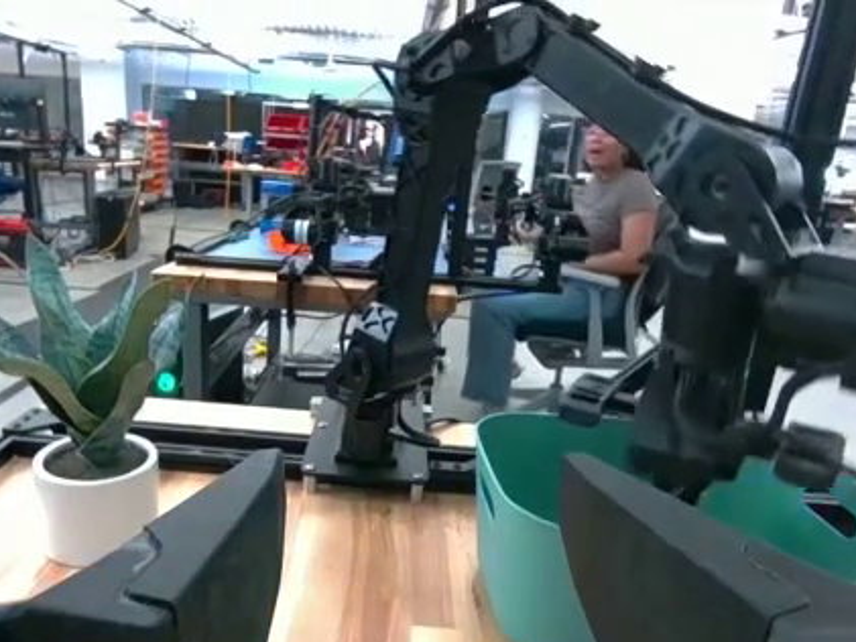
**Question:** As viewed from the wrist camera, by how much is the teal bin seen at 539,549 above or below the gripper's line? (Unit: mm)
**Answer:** 201 mm down relative to the gripper axis.

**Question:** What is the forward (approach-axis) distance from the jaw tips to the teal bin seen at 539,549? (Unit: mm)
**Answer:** Looks like 268 mm.

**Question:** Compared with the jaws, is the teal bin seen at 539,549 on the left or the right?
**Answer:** Right for the teal bin seen at 539,549.

